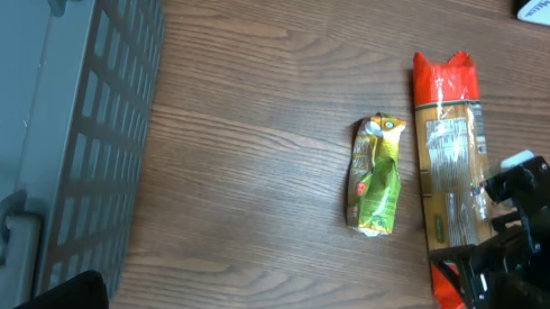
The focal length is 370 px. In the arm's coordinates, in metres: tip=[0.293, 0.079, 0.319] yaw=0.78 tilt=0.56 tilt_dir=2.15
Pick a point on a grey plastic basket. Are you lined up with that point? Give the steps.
Grey plastic basket: pixel (47, 50)
Going straight down, the gripper lands at: (255, 218)
Error right in the picture ≈ -0.108 m
Error up in the picture ≈ 0.093 m
Picture right, in the arm's axes = (cos(yaw), sin(yaw)) = (cos(0.78), sin(0.78)) = (0.711, 0.703)
Picture up, in the arm's axes = (-sin(yaw), cos(yaw)) = (-0.703, 0.711)
Move = error right × picture right + error up × picture up = -0.108 × (0.711, 0.703) + 0.093 × (-0.703, 0.711) = (-0.142, -0.010) m
Goal = tip + move = (0.293, 0.079) + (-0.142, -0.010) = (0.151, 0.069) m
Distance to move = √((-0.142)² + (-0.010)²) = 0.142 m
Lined up (within 0.02 m)? 0.142 ≥ 0.02, so no
